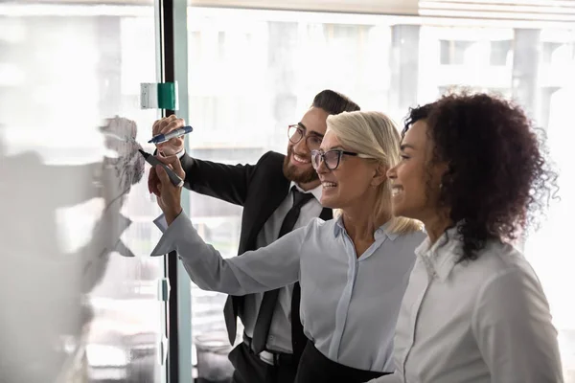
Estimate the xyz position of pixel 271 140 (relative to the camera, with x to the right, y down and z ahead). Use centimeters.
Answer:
(-6, -20, 263)

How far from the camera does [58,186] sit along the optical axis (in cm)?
83

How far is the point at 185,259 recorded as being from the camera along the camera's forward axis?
5.24ft

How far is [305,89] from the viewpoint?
103 inches

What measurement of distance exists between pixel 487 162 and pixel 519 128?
0.08m

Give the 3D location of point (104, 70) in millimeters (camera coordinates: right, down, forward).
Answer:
(-316, -210, 1146)

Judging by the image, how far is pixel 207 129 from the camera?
8.50ft

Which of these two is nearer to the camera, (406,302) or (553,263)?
(406,302)

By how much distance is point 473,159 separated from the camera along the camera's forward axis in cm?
109

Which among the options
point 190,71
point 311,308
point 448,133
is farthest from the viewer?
point 190,71

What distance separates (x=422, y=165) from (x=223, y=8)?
1.58m

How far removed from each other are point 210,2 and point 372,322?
5.04ft

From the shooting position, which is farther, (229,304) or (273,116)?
(273,116)

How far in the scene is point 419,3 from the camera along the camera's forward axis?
2.62 m

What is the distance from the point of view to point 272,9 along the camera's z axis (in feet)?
8.42

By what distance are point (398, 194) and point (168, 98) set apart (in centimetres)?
105

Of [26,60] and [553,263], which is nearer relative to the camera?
[26,60]

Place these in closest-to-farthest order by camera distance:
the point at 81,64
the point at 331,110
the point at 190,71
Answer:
the point at 81,64 < the point at 331,110 < the point at 190,71

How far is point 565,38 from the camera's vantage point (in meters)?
2.76

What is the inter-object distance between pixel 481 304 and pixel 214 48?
70.4 inches

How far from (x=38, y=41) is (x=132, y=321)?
971mm

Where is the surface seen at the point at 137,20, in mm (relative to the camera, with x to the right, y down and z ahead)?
(-366, -418, 1618)

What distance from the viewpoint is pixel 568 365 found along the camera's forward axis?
9.44 ft
